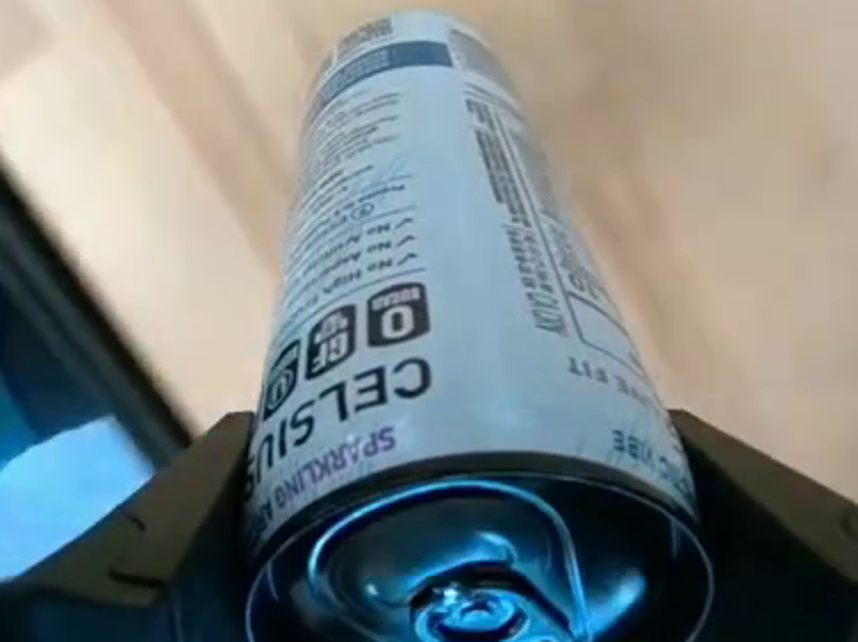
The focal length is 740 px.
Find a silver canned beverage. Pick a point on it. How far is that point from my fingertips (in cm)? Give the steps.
Where the fingertips would meet: pixel (458, 456), depth ~ 10.9 cm
Silver canned beverage: pixel (483, 588), depth ~ 8.4 cm
Forward = object depth - fingertip depth = 8.4 - 10.9 = -2.5 cm
Right of the fingertips ~ 0.1 cm
Down from the fingertips ~ 1.1 cm
Straight-line distance = sqrt(forward**2 + right**2 + down**2) = sqrt((-2.5)**2 + 0.1**2 + 1.1**2) = 2.7 cm
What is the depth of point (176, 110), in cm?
22.9
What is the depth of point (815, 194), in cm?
19.9
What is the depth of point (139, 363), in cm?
27.4
